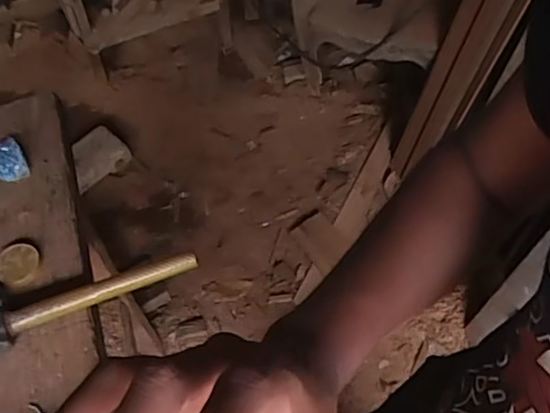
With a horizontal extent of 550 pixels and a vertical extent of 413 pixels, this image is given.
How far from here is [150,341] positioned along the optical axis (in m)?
1.28

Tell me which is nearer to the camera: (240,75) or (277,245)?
(277,245)

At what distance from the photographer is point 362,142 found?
182.6cm

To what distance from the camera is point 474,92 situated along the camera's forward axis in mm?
1490

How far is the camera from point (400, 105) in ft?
6.44

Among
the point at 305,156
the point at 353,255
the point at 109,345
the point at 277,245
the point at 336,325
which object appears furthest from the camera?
the point at 305,156

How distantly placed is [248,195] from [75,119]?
539 mm

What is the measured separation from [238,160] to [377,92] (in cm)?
55.4

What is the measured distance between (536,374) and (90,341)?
0.61m

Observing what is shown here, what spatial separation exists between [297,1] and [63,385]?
3.898 ft

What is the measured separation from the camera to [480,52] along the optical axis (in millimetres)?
1441

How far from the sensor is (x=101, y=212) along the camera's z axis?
1581 millimetres

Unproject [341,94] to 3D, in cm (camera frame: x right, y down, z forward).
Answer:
(21.8, -36.7, 187.3)

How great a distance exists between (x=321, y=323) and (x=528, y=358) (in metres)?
0.12

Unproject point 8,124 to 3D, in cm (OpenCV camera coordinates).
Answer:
(-43.2, -13.3, 92.8)

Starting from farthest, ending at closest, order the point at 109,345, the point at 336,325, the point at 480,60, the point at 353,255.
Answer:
the point at 480,60 > the point at 109,345 > the point at 353,255 > the point at 336,325

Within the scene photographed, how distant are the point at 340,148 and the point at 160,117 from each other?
0.59 metres

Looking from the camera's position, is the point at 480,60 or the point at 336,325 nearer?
the point at 336,325

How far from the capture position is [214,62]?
1.93 m

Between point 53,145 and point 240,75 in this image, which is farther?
point 240,75

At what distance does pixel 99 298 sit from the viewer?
76.1 cm

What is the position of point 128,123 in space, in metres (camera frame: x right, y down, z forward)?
(-0.459, -0.260, 1.796)

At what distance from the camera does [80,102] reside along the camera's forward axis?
5.943ft
